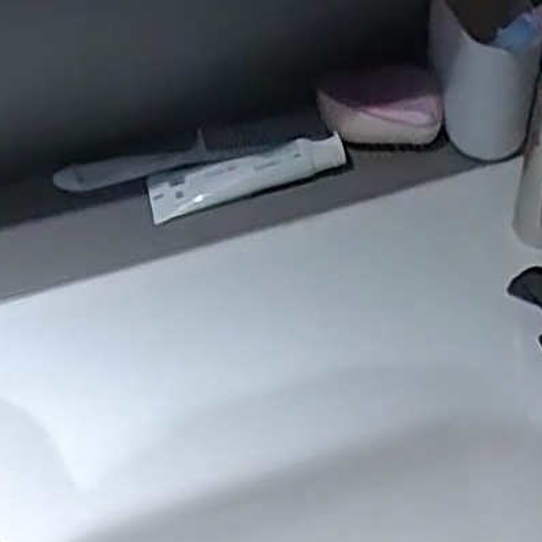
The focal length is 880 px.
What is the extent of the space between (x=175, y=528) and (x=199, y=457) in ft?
0.13

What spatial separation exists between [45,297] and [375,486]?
23.9 centimetres

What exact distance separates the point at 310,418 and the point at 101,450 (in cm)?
12.0

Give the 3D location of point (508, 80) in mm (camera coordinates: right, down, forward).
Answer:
(157, -126, 572)

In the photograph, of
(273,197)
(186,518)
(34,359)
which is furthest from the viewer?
(273,197)

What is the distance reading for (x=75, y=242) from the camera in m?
0.59

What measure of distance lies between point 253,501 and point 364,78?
30.7cm

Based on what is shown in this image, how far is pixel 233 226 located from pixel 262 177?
1.58 inches

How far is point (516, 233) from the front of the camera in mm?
565

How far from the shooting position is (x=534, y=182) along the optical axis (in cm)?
54.1

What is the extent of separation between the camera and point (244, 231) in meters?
0.59

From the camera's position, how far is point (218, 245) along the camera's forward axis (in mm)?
587

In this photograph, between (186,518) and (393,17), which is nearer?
(186,518)

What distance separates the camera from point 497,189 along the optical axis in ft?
1.95

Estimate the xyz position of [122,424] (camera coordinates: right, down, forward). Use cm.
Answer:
(-8.6, 8.9, 51.3)

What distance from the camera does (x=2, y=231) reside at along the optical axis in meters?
0.60

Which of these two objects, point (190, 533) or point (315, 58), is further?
point (315, 58)

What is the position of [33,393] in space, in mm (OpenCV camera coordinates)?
(-143, 74, 533)

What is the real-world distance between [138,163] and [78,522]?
25.5 centimetres

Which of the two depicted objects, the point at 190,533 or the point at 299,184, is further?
the point at 299,184

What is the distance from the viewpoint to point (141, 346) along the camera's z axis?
1.778ft

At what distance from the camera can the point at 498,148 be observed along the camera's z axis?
60.3 centimetres

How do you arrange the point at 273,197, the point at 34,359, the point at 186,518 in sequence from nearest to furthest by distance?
the point at 186,518
the point at 34,359
the point at 273,197
